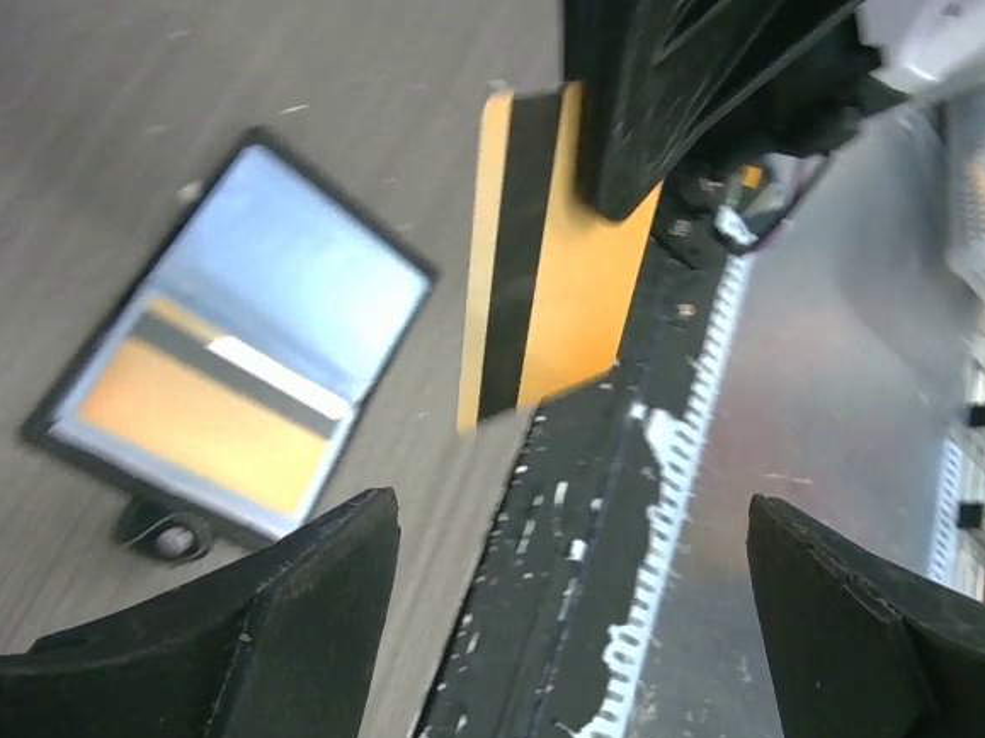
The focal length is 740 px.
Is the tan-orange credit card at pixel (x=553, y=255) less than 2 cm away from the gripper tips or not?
no
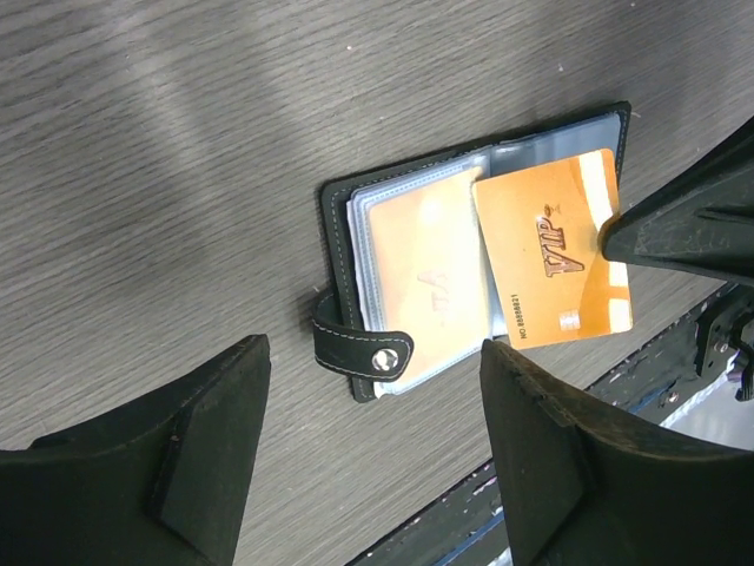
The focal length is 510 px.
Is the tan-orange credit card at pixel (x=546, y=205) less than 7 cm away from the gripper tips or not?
no
